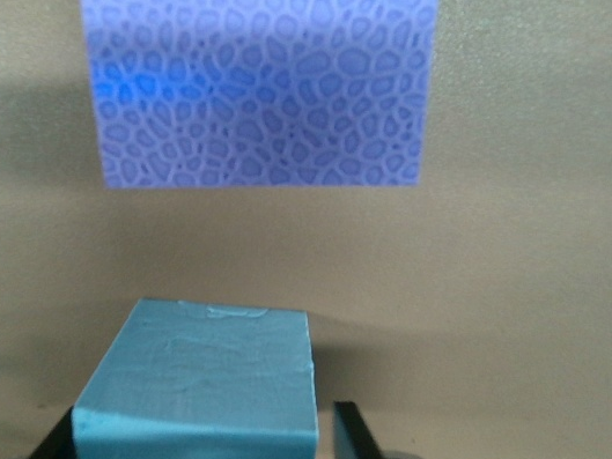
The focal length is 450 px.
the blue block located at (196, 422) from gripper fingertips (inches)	2
